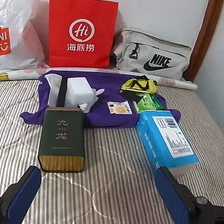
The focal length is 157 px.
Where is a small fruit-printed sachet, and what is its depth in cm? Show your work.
Position in the image: (119, 108)
Edges: (108, 107), (130, 107)
Size in the image = 130 − 108 = 22 px
Real size ≈ 6.4 cm
Distance = focal length × real size ÷ size in the image = 157 × 6.4 ÷ 22 = 45.7 cm
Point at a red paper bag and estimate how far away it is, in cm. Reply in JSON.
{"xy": [81, 32], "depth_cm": 46.3}
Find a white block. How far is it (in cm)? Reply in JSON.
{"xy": [79, 90], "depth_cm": 36.4}
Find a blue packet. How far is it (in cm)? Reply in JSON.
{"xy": [164, 139], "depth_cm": 30.2}
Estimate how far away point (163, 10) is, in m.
0.513
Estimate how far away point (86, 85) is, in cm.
38.3
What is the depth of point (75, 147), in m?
0.259
